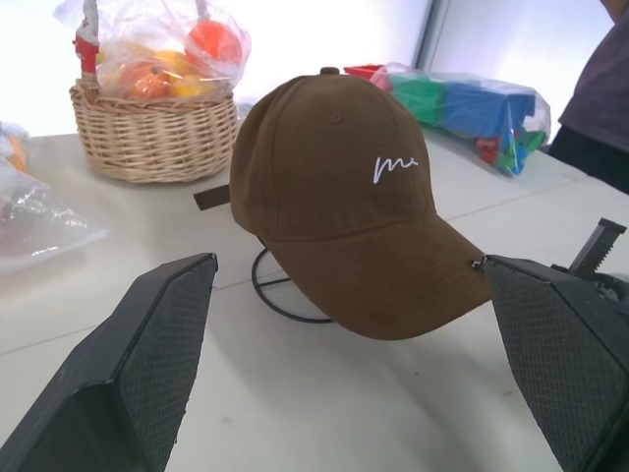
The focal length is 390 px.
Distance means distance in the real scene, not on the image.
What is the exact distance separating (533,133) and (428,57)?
513 millimetres

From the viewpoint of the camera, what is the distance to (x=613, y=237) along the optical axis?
0.774 feet

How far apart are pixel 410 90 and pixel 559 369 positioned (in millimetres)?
738

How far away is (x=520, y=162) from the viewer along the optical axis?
633mm

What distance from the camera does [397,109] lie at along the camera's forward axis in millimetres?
280

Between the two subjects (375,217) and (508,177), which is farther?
(508,177)

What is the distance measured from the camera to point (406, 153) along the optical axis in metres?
0.264

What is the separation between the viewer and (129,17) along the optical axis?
0.414 metres

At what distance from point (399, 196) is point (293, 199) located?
0.233 feet

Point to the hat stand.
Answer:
(274,283)

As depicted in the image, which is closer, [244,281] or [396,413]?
[396,413]

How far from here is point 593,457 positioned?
6.4 cm

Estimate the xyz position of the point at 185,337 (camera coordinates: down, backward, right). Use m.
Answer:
(0.021, -0.081, -0.027)

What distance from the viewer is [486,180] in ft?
2.049

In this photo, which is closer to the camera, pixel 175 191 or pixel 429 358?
pixel 429 358

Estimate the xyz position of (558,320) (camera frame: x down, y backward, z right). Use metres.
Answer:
(0.016, -0.073, 0.047)

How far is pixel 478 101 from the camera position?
64.5cm

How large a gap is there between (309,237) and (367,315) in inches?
2.59
